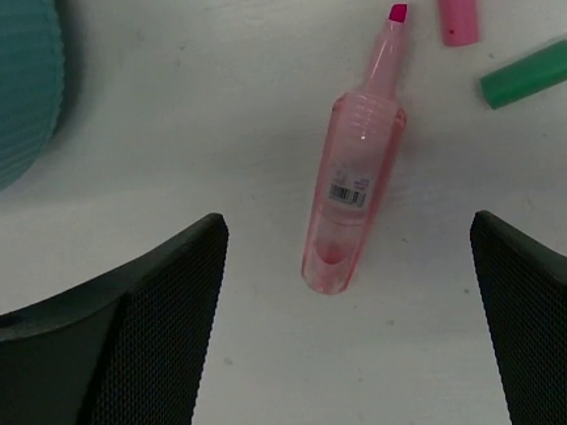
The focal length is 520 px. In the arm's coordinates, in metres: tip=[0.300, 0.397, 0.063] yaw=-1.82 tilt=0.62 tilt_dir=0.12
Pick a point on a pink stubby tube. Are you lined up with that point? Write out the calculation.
Pink stubby tube: at (368, 117)
Spot straight below the gripper: (378, 172)
Error right in the image ≈ -0.004 m
Error up in the image ≈ 0.021 m
Image right, in the arm's axes = (cos(yaw), sin(yaw)) = (cos(-1.82), sin(-1.82)) = (-0.247, -0.969)
Image up, in the arm's axes = (-sin(yaw), cos(yaw)) = (0.969, -0.247)
Move = error right × image right + error up × image up = -0.004 × (-0.247, -0.969) + 0.021 × (0.969, -0.247) = (0.021, -0.001) m
Target = tip + move = (0.300, 0.397) + (0.021, -0.001) = (0.321, 0.396) m
Length of the move = √(0.021² + (-0.001)²) = 0.021 m
Lined up (within 0.02 m)? 0.021 ≥ 0.02, so no
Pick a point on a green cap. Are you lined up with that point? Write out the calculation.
Green cap: at (551, 64)
Spot straight below the gripper: (378, 172)
Error right in the image ≈ 0.056 m
Error up in the image ≈ 0.040 m
Image right, in the arm's axes = (cos(yaw), sin(yaw)) = (cos(-1.82), sin(-1.82)) = (-0.247, -0.969)
Image up, in the arm's axes = (-sin(yaw), cos(yaw)) = (0.969, -0.247)
Move = error right × image right + error up × image up = 0.056 × (-0.247, -0.969) + 0.040 × (0.969, -0.247) = (0.025, -0.064) m
Target = tip + move = (0.300, 0.397) + (0.025, -0.064) = (0.325, 0.333) m
Length of the move = √(0.025² + (-0.064)²) = 0.069 m
Lined up (within 0.02 m)? 0.069 ≥ 0.02, so no
